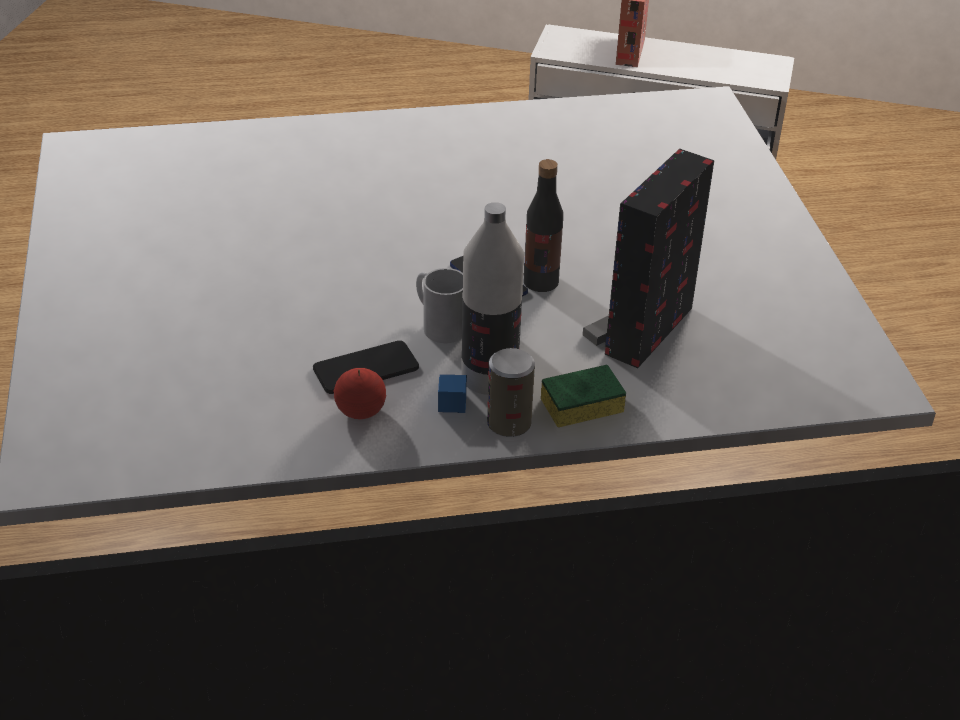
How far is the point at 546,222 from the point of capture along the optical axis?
2213mm

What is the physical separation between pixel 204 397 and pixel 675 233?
752 millimetres

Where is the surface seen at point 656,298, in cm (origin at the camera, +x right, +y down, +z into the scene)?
(27.0, -9.4, 210.4)

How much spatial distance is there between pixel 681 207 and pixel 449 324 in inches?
16.01

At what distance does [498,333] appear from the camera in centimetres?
202.5

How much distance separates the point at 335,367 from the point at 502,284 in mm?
325

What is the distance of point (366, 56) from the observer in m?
4.811

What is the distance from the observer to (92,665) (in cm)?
160.6

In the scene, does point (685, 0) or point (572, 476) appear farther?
point (685, 0)

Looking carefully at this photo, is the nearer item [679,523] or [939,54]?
[679,523]

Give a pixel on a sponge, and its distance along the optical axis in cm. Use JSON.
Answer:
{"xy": [583, 395], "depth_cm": 204.4}

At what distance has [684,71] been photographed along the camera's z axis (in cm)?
365.4

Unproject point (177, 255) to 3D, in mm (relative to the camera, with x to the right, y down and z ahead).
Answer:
(-519, -179, 2361)

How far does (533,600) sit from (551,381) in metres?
0.477

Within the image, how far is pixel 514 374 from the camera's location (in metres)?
1.951

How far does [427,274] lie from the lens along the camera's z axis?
85.45 inches

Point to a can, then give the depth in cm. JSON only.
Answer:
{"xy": [510, 392], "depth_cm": 196.8}

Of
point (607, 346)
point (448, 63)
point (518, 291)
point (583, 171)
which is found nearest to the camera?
point (518, 291)

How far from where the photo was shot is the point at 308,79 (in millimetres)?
4676
